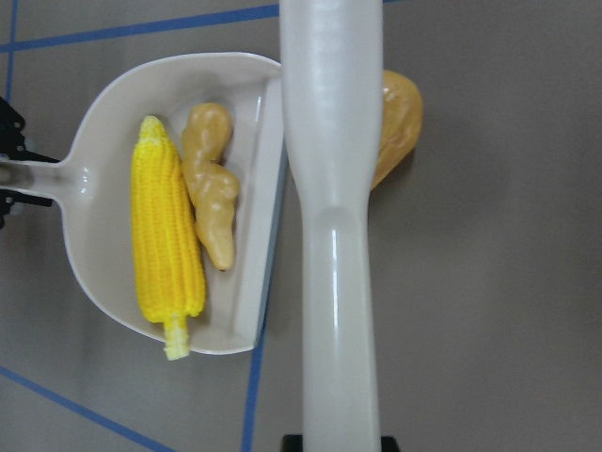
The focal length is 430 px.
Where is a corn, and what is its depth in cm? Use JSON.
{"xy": [170, 280], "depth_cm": 33.1}
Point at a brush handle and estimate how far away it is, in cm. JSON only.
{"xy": [331, 49], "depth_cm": 13.4}
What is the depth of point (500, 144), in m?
0.274
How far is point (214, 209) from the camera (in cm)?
34.3
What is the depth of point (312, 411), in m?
0.123
